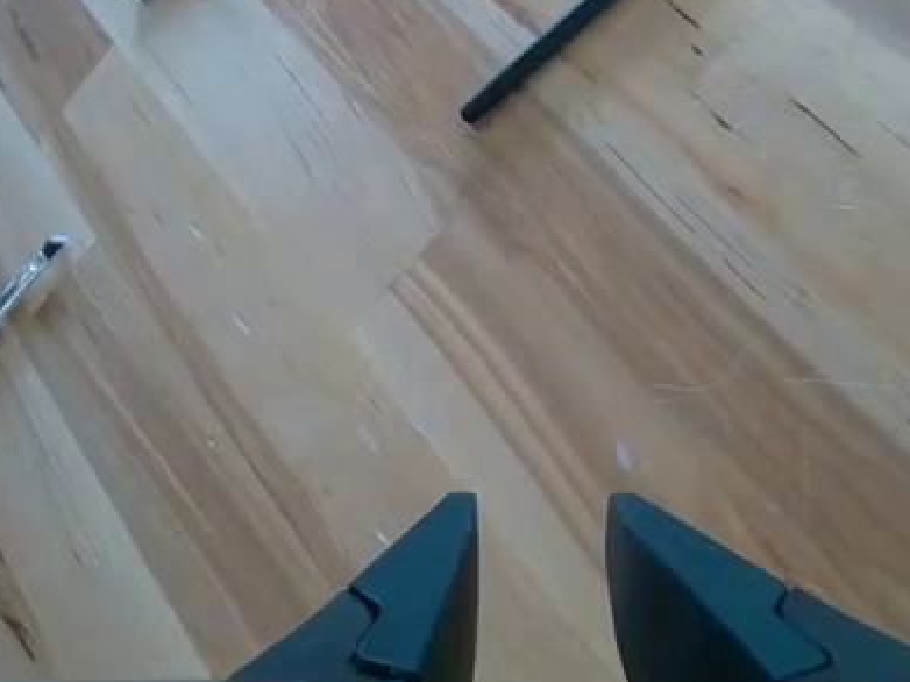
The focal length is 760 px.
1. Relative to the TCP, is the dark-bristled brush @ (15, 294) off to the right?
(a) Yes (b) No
(b)
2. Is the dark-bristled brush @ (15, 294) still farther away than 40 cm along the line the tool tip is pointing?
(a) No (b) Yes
(a)
